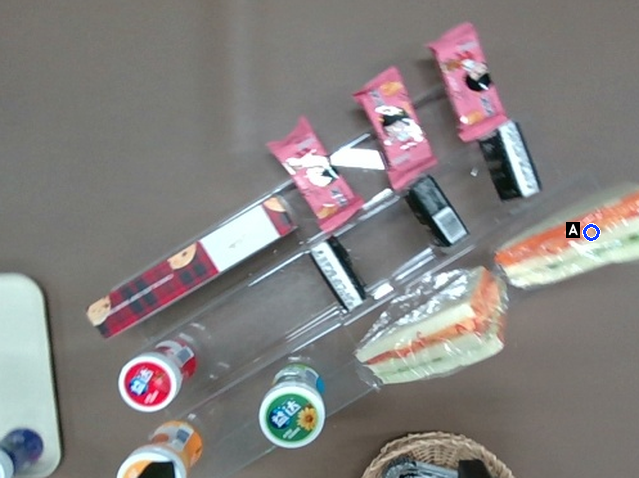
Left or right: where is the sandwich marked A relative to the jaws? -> For the sandwich marked A, it's right.
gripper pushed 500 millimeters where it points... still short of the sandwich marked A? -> no
